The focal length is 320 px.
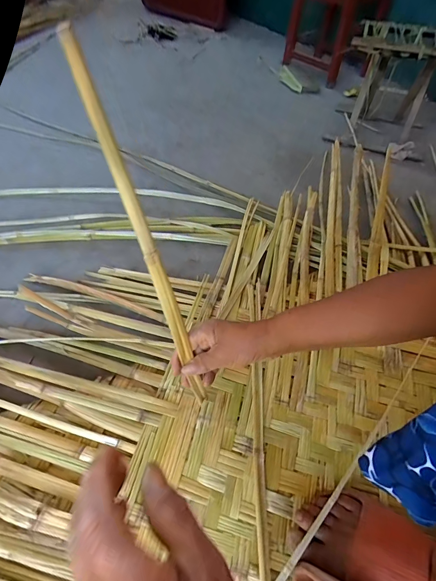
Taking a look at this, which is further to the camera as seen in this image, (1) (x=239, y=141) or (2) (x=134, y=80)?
(2) (x=134, y=80)

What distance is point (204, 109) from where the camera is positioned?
1.148m

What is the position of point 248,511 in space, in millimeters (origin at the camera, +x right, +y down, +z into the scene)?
(38, 278, 399)

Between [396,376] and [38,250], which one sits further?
[38,250]

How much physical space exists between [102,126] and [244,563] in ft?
1.602

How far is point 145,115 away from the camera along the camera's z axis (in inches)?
46.62

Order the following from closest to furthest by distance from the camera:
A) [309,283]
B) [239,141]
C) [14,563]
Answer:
[14,563] < [309,283] < [239,141]

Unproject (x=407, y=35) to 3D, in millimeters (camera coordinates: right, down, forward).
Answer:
(582, -782, 975)

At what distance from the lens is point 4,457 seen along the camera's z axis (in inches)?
15.99

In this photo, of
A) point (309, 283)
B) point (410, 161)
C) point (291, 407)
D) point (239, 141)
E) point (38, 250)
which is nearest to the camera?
point (291, 407)

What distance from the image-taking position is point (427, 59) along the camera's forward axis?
0.839 meters

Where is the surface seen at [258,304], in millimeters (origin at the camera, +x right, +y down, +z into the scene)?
(74, 25, 580)

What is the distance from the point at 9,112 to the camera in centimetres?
112.1

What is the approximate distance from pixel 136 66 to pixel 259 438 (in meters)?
1.678

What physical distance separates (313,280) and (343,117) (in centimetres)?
85.7

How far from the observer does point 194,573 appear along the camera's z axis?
6.26 inches

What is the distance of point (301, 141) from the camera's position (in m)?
1.167

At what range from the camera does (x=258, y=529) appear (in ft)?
1.243

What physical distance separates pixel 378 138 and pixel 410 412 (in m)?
0.961

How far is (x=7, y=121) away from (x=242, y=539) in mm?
1340

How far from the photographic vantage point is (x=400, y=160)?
3.284 feet

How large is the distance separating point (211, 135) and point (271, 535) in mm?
1143

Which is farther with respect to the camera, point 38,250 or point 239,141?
point 239,141
